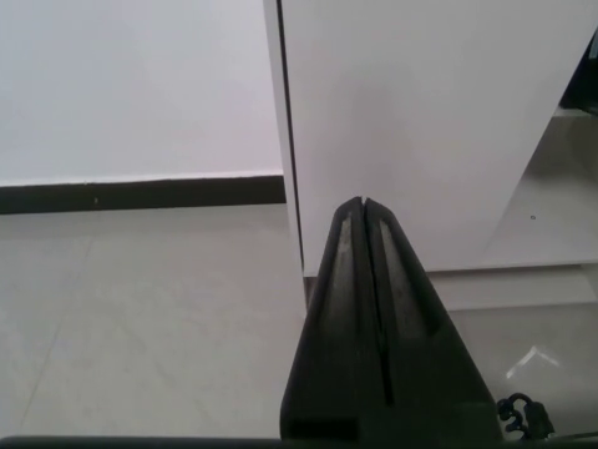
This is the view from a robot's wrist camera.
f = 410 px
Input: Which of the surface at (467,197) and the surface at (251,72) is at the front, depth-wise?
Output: the surface at (467,197)
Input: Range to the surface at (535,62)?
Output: 30.1cm
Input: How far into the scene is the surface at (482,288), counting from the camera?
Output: 62.2cm
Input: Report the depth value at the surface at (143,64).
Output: 57.6cm
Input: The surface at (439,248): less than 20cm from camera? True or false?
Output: false
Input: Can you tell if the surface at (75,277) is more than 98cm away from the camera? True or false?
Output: false
